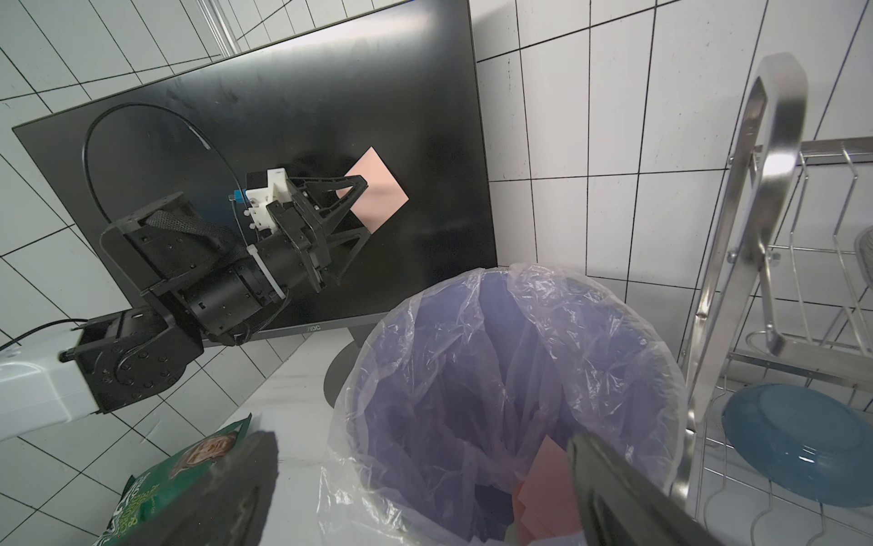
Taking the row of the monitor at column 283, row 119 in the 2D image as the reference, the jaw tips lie below it.
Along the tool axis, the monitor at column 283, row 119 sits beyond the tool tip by 353 mm.
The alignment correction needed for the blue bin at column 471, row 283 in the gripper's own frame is 50 mm to the right and 77 mm down.
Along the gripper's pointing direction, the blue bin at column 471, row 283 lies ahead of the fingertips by 242 mm.
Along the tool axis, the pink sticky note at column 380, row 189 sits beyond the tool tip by 341 mm.
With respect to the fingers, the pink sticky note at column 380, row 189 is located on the left.
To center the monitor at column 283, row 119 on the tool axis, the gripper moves 179 mm to the left and 78 mm up.
